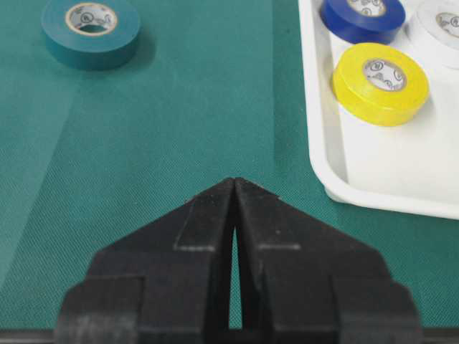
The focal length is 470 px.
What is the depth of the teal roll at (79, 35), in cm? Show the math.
Real size: about 6.3 cm
Edges: (45, 35), (138, 35)
Size in pixels = 138 - 45 = 93 px
Depth = focal length * real size / size in pixels = 470 * 6.3 / 93 = 31.8 cm
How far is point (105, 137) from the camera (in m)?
0.298
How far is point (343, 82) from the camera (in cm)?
33.0
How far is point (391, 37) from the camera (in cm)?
38.1
